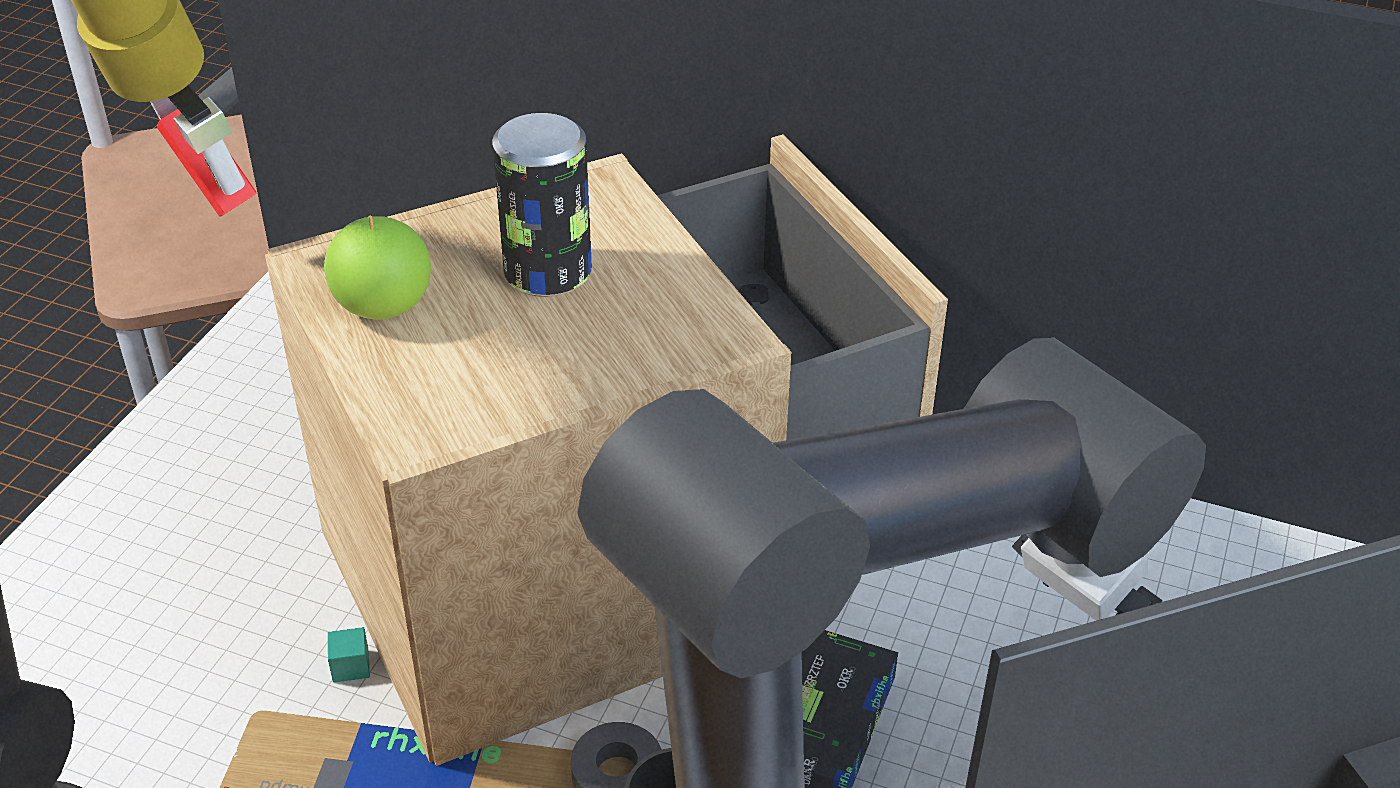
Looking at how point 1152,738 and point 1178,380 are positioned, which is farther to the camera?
point 1178,380

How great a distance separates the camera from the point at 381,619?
4.197ft

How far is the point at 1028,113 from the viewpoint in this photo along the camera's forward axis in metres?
1.32

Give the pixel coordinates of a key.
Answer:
(755,295)

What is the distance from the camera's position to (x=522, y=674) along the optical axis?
1.25 metres

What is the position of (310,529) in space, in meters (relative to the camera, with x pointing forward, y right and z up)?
(1.463, -0.346, -0.120)

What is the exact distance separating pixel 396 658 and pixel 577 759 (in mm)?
159

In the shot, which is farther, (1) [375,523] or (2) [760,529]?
(1) [375,523]

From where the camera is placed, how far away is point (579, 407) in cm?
112.9

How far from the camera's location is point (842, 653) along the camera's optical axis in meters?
1.32

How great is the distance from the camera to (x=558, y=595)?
1218mm

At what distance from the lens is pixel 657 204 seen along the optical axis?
4.300ft

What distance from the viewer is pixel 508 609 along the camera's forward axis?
120.1cm

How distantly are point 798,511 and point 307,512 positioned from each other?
2.826 ft

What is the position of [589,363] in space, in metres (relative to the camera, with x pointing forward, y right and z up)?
(1.164, -0.078, 0.022)

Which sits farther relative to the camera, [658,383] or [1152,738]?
[658,383]

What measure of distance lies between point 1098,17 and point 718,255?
15.23 inches

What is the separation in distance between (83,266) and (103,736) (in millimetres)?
1698
